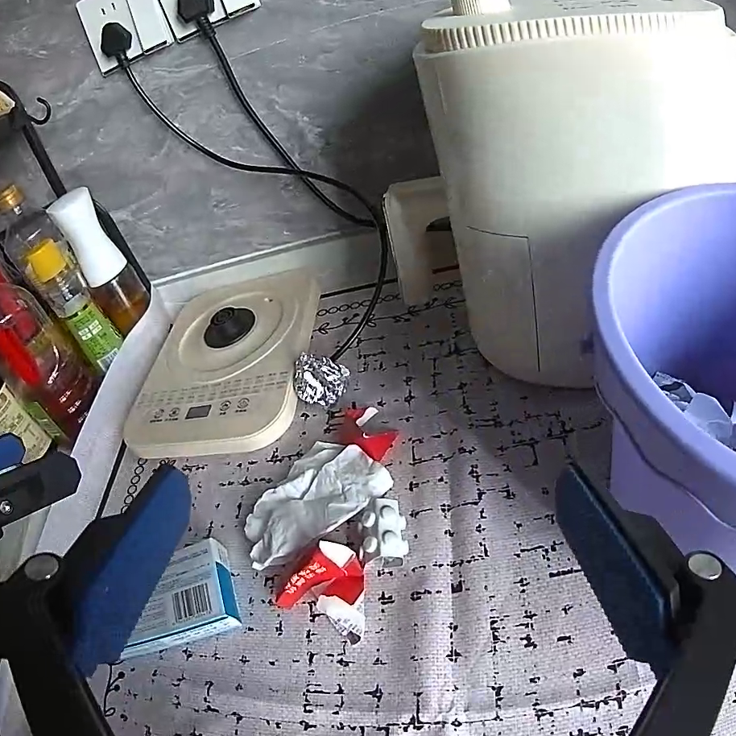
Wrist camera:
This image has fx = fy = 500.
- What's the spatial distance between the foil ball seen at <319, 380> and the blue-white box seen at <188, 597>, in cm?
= 19.1
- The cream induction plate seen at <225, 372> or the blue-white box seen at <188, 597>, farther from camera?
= cream induction plate
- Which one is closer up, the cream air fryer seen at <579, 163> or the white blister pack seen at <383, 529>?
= cream air fryer
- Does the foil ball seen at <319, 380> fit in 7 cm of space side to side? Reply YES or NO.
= YES
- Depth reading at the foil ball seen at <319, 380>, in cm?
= 38.2
